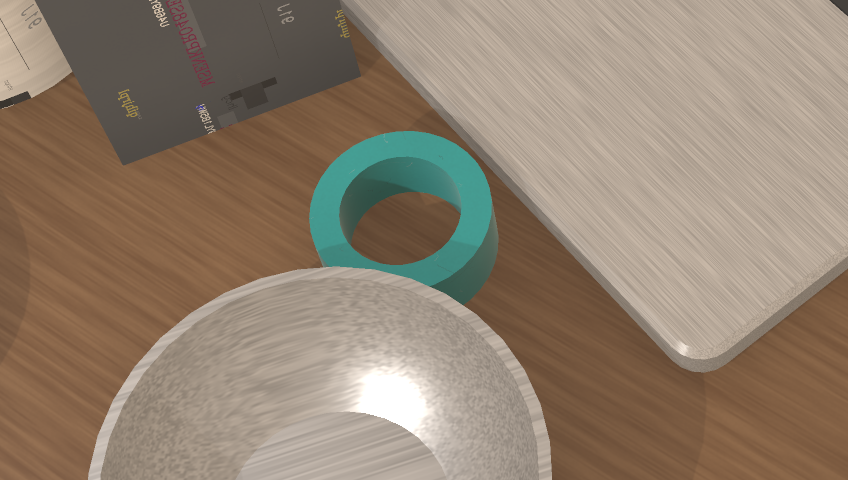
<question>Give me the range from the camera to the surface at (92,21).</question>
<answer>46.5 cm</answer>
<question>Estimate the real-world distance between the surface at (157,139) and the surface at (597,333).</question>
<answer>13.4 cm</answer>
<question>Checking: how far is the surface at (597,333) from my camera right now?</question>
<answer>48.0 cm</answer>
